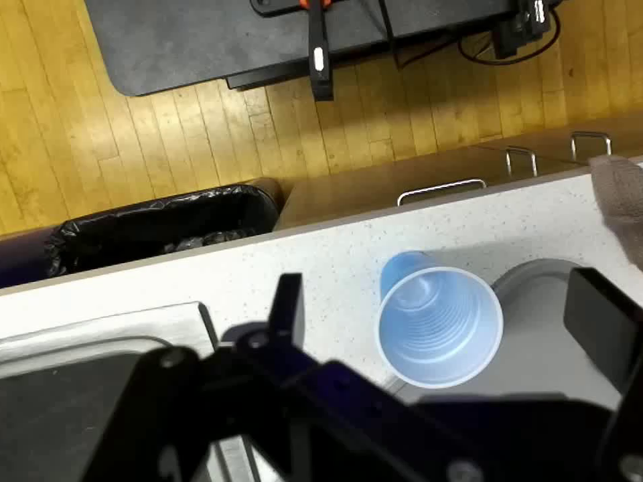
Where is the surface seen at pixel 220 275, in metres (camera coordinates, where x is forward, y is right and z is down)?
(0.463, -0.094, 0.032)

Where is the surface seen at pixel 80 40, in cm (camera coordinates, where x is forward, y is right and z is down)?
(124.0, -59.8, -50.0)

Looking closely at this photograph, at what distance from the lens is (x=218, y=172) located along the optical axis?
132.4 cm

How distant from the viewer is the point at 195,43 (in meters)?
0.457

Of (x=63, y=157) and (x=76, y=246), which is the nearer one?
(x=76, y=246)

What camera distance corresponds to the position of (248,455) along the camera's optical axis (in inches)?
20.00

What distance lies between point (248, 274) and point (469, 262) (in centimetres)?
20.9

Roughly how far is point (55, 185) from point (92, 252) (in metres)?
0.588

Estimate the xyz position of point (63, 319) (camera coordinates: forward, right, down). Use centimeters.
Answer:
(47.5, -24.4, 7.4)

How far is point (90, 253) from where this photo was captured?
864mm

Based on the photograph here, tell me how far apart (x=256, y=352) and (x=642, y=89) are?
147.8cm

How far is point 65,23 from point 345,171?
30.89 inches

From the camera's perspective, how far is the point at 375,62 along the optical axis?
4.066ft

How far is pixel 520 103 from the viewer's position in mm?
1252

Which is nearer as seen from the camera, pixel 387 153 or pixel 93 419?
pixel 93 419

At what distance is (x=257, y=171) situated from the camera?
4.337ft

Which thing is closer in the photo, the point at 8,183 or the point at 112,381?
the point at 112,381

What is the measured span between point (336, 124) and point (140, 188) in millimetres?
552

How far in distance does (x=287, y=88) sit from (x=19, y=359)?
0.950m

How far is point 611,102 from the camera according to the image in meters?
1.248

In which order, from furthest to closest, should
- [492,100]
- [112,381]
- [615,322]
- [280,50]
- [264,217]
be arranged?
[492,100]
[264,217]
[112,381]
[280,50]
[615,322]

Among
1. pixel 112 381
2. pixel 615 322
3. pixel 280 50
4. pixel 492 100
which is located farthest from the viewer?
pixel 492 100

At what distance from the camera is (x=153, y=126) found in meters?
1.294
